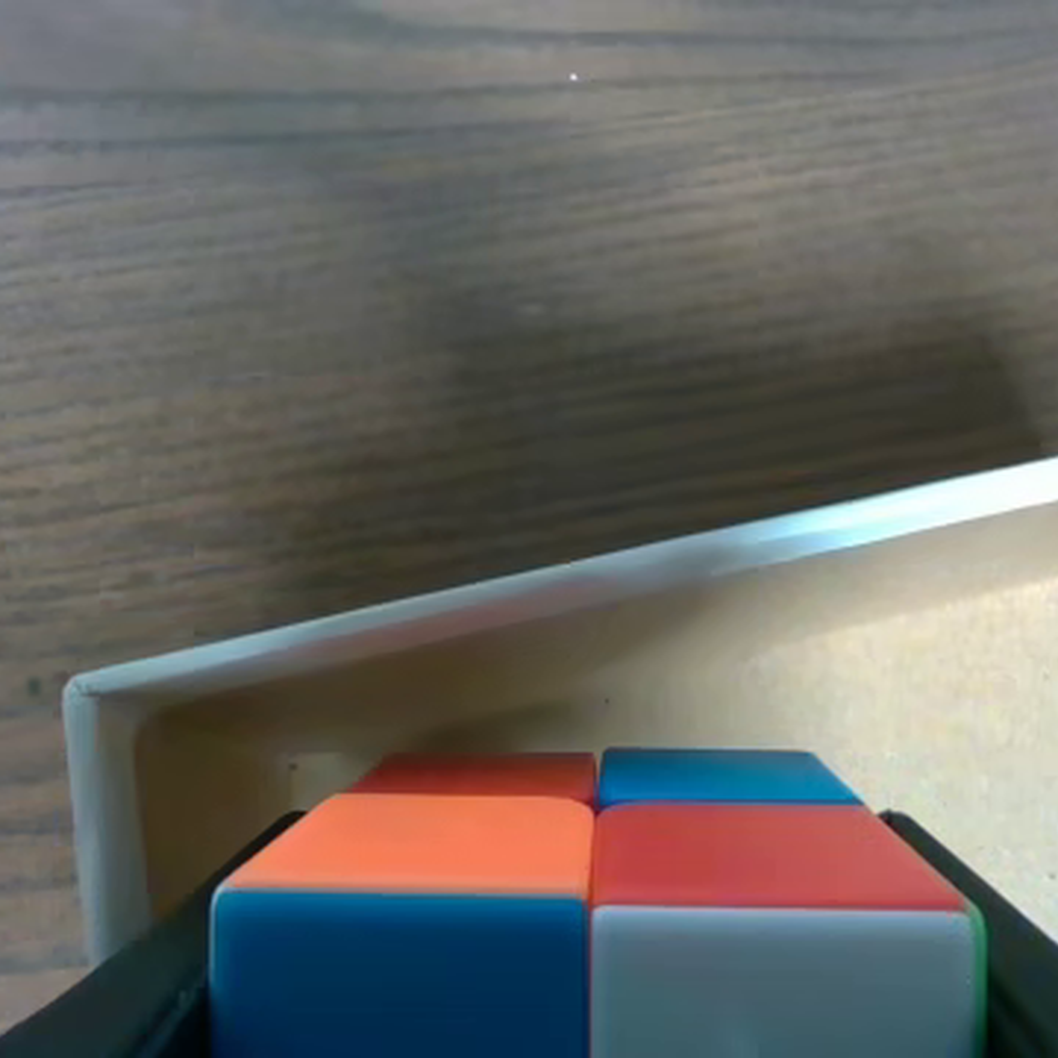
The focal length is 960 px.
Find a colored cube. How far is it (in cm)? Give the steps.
Pixel: (404, 915)
Edges: (213, 925), (586, 925)
Apparent span = 586 − 213 = 373 px
True span ≈ 2.5 cm
Distance from the camera = focal length × true span ÷ apparent span = 960 × 2.5 ÷ 373 = 6.4 cm
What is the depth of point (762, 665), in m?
0.198
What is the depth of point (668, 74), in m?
0.242
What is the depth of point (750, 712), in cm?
19.5
